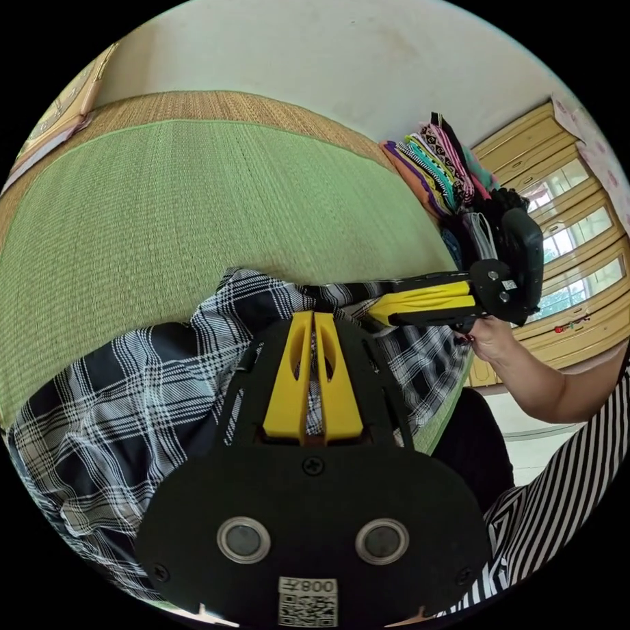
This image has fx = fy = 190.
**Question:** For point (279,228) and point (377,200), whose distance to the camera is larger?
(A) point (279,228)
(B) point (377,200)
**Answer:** (B)

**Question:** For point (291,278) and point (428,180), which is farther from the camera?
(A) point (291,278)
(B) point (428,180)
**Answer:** (B)

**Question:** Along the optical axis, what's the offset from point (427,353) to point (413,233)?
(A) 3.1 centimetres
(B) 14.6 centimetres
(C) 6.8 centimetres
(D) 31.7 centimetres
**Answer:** (B)

